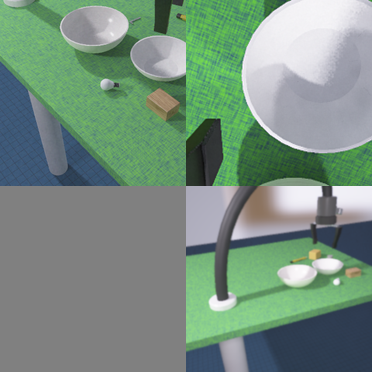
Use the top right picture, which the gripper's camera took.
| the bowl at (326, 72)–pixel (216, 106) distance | 4.2 inches |
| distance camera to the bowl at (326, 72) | 9.2 inches |
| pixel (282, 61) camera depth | 9.1 inches |
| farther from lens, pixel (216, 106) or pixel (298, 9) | pixel (216, 106) |
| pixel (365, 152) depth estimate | 10.5 inches |
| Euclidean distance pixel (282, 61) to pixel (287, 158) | 4.0 inches |
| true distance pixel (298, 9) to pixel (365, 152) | 6.2 inches |
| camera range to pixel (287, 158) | 10.8 inches |
